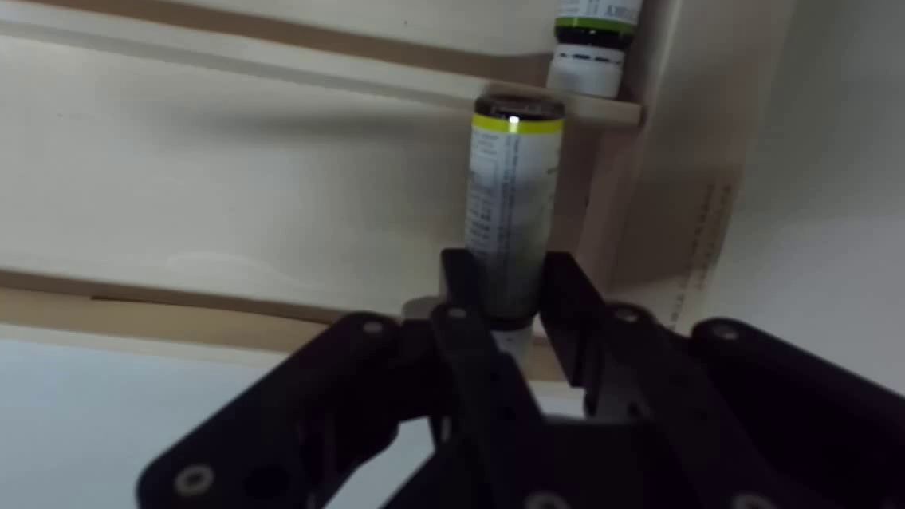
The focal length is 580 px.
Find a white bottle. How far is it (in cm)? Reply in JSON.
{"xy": [511, 205], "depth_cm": 15.3}
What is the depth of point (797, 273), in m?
0.219
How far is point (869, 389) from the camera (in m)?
0.103
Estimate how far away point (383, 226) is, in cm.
19.8
